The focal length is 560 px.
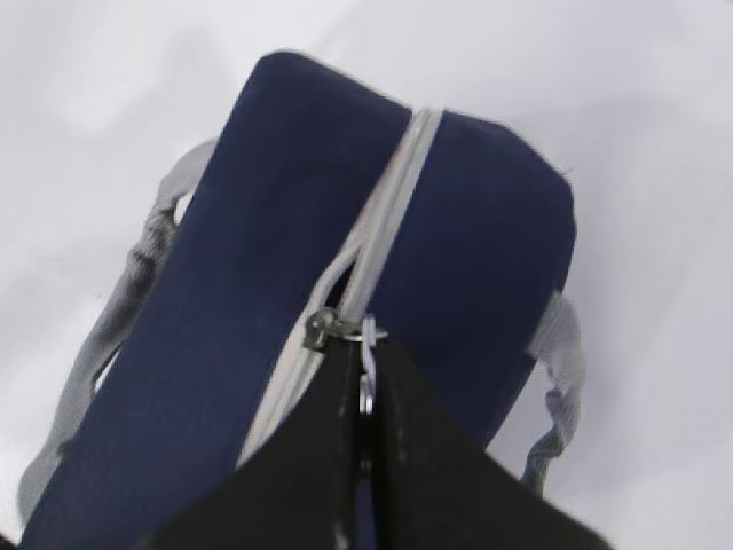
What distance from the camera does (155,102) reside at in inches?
15.50

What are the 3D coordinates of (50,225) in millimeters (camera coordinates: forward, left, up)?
(378, 212, 19)

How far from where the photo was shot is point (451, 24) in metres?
0.410

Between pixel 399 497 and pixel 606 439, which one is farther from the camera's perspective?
pixel 606 439

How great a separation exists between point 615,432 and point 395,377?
33.4 cm

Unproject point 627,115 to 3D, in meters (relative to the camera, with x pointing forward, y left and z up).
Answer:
(0.404, -0.184, 0.099)

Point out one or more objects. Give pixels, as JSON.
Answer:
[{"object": "bag", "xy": [558, 367]}, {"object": "metal slider", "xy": [326, 328]}]

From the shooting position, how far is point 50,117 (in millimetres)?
386

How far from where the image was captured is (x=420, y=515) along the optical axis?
0.061 meters

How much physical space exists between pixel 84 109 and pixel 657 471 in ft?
1.490

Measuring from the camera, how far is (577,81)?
0.407 metres

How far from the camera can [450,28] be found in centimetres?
41.0

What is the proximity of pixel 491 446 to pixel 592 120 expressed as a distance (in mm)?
237

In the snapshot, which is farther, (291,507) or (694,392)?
(694,392)

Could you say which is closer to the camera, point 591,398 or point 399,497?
point 399,497

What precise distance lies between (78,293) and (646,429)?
15.20 inches

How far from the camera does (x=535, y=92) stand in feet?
1.329

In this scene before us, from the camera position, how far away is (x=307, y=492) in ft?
0.217
